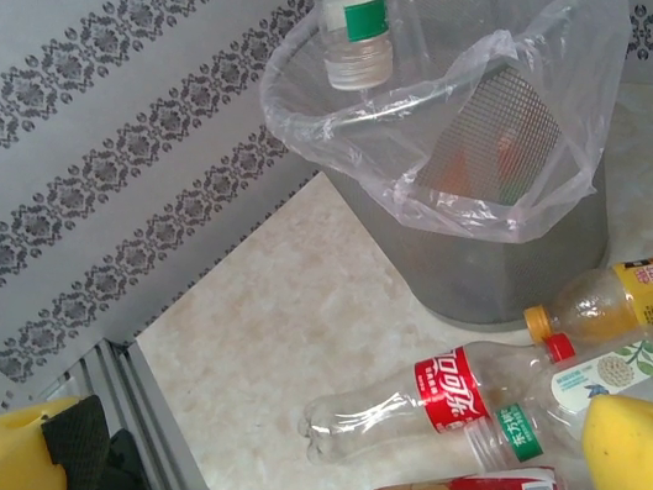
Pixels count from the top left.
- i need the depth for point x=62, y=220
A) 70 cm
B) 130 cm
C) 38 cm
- A) 70 cm
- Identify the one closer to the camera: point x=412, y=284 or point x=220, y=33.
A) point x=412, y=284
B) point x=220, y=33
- A) point x=412, y=284
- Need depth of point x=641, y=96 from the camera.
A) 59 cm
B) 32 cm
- A) 59 cm
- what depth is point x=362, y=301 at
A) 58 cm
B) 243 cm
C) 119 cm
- A) 58 cm
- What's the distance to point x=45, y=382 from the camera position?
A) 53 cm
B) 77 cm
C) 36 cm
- B) 77 cm
